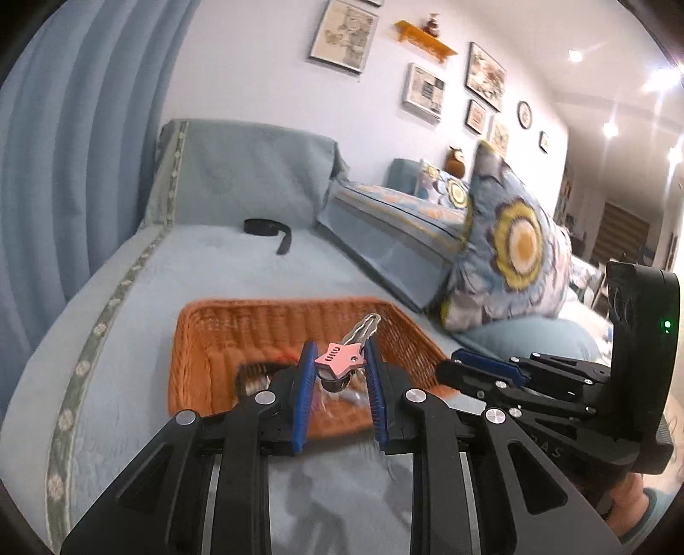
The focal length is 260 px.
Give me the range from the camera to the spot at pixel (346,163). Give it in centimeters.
128.6 cm.
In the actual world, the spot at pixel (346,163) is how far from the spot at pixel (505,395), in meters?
1.362 m.
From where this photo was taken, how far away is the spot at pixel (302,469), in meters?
0.188 m.
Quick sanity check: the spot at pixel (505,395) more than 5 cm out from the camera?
Yep.
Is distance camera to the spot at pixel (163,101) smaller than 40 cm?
Nope.
